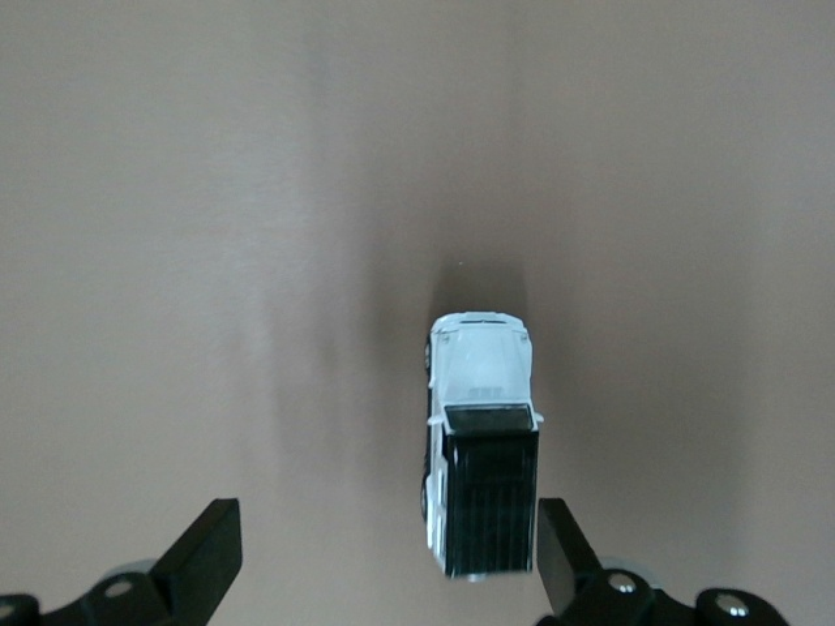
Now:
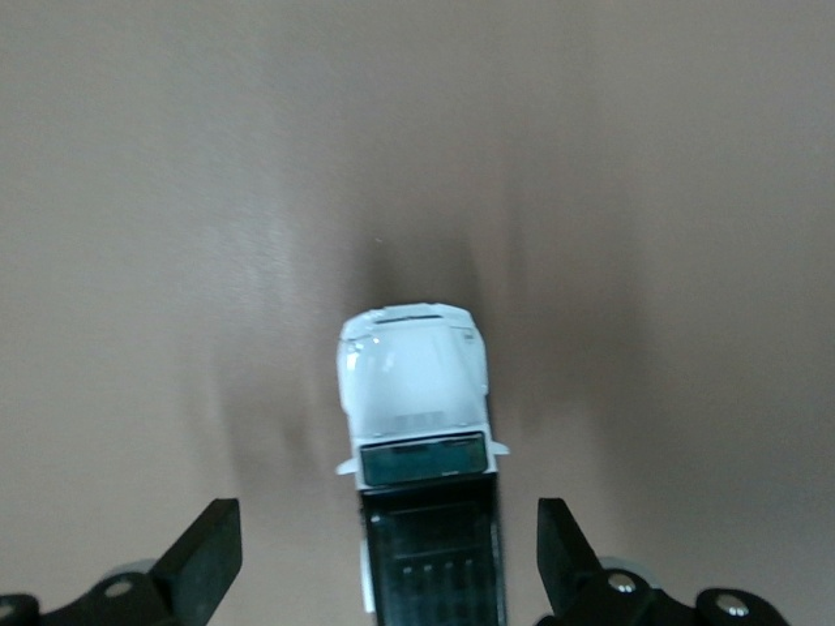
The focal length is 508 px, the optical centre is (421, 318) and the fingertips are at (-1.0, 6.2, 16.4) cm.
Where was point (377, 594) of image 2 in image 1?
[450, 504]
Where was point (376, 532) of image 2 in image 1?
[454, 463]
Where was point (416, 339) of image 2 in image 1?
[488, 336]
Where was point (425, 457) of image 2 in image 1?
[489, 417]
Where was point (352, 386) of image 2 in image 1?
[441, 364]
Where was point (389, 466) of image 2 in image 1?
[465, 420]
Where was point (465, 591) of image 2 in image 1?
[509, 508]
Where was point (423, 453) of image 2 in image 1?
[487, 414]
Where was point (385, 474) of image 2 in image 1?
[462, 425]
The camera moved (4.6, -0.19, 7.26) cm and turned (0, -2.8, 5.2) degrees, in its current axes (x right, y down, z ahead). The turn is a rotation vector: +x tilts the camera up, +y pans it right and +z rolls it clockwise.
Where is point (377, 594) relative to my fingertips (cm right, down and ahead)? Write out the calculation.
Match in image 1: (450, 504)
Lens distortion: small
Without the rotation = (450, 504) rotated by (0, 2.8, -5.2) degrees = (492, 500)
Disparity in x = 492 - 377 = 115 px
Pixels from centre = 492 - 421 = 71 px
Depth = (focal length * move right - pixels from centre * move ahead) / disparity = (508 * 4.6 - 71 * 7.26) / 115 = (2336.8 - 515.46) / 115 = 1821.34 / 115 = 15.8 cm
Right of the camera = (x - centre x) * depth / focal length = (377 - 421) * 15.8 / 508 = -1.4 cm
Down from the camera = (y - centre y) * depth / focal length = (594 - 318) * 15.8 / 508 = 8.6 cm
Offset = (right, down, depth) - fingertips = (-1.4, 8.6, 15.8) - (-1.0, 6.2, 16.4) = (-0.4, 2.4, -0.6) cm
Would closing now pinch that exact spot? no
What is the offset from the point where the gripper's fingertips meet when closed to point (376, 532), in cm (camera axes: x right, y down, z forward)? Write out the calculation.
Match in image 1: (454, 463)
Lens distortion: small
Without the rotation = (454, 463) rotated by (0, 2.8, -5.2) degrees = (492, 459)
Disparity in x = 492 - 376 = 116 px
Pixels from centre = 492 - 421 = 71 px
Depth = (focal length * move right - pixels from centre * move ahead) / disparity = (508 * 4.6 - 71 * 7.26) / 116 = (2336.8 - 515.46) / 116 = 1821.34 / 116 = 15.7 cm
Right of the camera = (x - centre x) * depth / focal length = (376 - 421) * 15.7 / 508 = -1.4 cm
Down from the camera = (y - centre y) * depth / focal length = (532 - 318) * 15.7 / 508 = 6.6 cm
Offset = (right, down, depth) - fingertips = (-1.4, 6.6, 15.7) - (-1.0, 6.2, 16.4) = (-0.4, 0.4, -0.7) cm
Would closing now pinch that exact spot? yes
